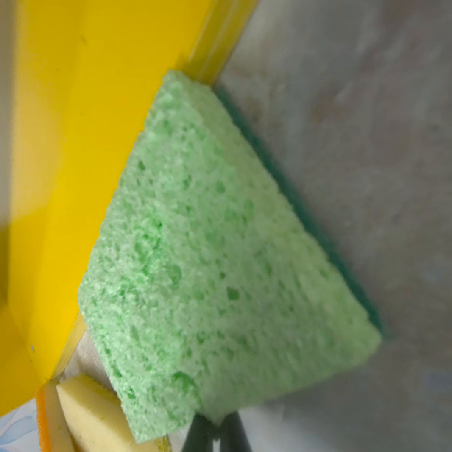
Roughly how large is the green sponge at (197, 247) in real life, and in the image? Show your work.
Actual span ≈ 7.3 cm
Edges: (144, 123), (264, 401)
Span in the image = sqrt((264 - 144)^2 + (401 - 123)^2) = 303 px
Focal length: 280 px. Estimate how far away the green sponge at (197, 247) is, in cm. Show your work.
Depth = focal length * actual span / span in the image = 280 * 7.3 / 303 = 6.7 cm
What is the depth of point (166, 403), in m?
0.101
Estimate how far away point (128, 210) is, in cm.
8.9
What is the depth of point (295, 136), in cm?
6.7
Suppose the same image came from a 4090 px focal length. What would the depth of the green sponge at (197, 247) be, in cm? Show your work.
Depth = focal length * actual span / span in the image = 4090 * 7.3 / 303 = 98.5 cm
